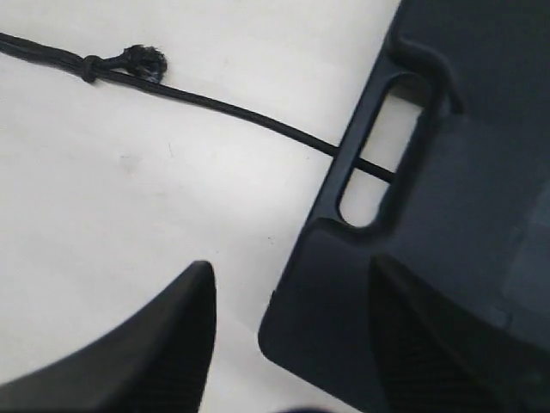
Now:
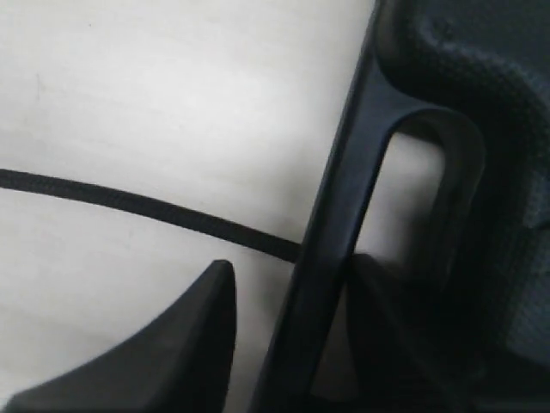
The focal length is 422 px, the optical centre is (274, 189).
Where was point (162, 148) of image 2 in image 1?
[284, 96]
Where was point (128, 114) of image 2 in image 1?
[270, 78]
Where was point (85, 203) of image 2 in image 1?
[242, 120]
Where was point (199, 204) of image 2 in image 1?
[299, 126]
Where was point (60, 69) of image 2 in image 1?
[240, 54]
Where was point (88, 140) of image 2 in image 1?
[248, 89]
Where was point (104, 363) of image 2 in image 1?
on the gripper
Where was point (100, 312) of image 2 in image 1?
[241, 175]
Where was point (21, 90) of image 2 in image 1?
[219, 62]
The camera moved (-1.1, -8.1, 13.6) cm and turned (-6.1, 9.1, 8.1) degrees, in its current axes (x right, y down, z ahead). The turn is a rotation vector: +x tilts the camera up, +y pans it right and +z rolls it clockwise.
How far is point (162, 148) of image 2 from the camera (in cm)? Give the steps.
In image 1: (284, 96)
Lens distortion: small
Corrected for the turn = (284, 96) rotated by (6.1, -9.1, -8.1) degrees = (199, 51)
Disparity in y = 51 - 148 = -97 px
Pixels from centre = 51 - 189 = -138 px
Depth = (focal length · move down - pixels from centre · move ahead) / disparity = (422 · (-8.1) - (-138) · 13.6) / (-97) = (-3418.2 - (-1876.8)) / (-97) = -1541.4 / (-97) = 15.9 cm
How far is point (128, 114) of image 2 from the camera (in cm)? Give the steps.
In image 1: (270, 78)
Lens distortion: small
Corrected for the turn = (270, 78) rotated by (6.1, -9.1, -8.1) degrees = (181, 33)
Disparity in y = 33 - 114 = -81 px
Pixels from centre = 33 - 189 = -156 px
Depth = (focal length · move down - pixels from centre · move ahead) / disparity = (422 · (-8.1) - (-156) · 13.6) / (-81) = (-3418.2 - (-2121.6)) / (-81) = -1296.6 / (-81) = 16.0 cm
